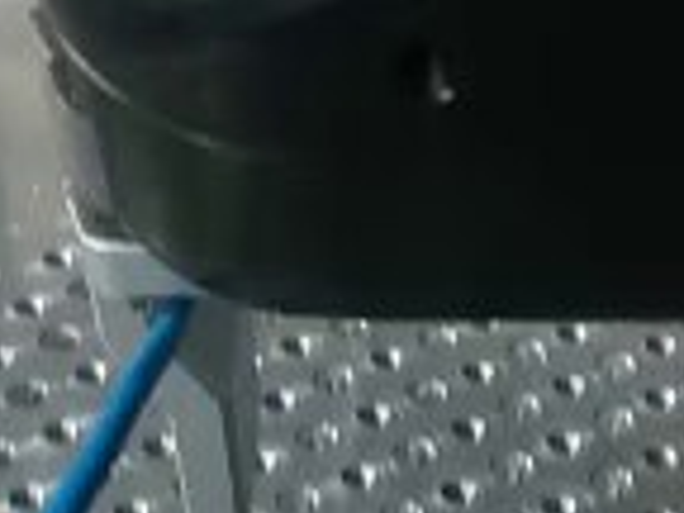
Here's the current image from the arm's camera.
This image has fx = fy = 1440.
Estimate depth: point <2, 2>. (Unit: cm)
Its depth is about 45.7 cm.
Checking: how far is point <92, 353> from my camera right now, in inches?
The depth is 12.3 in.
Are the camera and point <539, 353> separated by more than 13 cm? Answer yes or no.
yes
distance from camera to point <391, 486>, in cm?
It's 28.1 cm away.
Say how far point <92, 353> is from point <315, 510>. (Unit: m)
Around 0.067 m, point to point.
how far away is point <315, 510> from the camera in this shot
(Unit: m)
That's 0.275 m.
